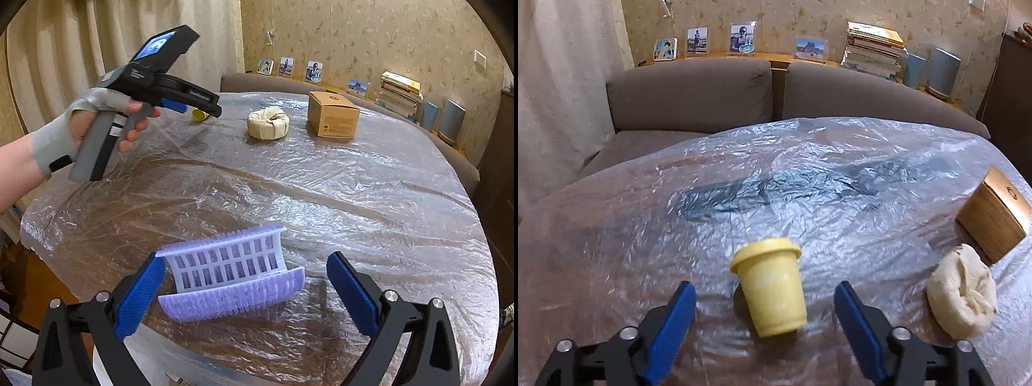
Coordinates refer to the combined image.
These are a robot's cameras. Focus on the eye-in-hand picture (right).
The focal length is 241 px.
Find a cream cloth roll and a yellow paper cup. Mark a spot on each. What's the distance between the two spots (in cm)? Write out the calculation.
Cream cloth roll: at (961, 297), depth: about 9.7 cm
Yellow paper cup: at (770, 285), depth: about 10.2 cm
Difference in the image plane: about 11.0 cm
Depth difference = 10.2 - 9.7 = 0.5 cm
Total distance = sqrt(difference in the image plane^2 + depth difference^2) = sqrt(11.0^2 + 0.5^2) = 11.0 cm
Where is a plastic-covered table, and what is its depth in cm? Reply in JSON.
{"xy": [805, 176], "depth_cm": 17.9}
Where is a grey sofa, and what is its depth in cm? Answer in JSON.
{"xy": [696, 90], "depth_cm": 90.8}
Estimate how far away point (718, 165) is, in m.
0.19
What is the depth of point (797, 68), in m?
0.78
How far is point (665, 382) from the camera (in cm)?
9.6
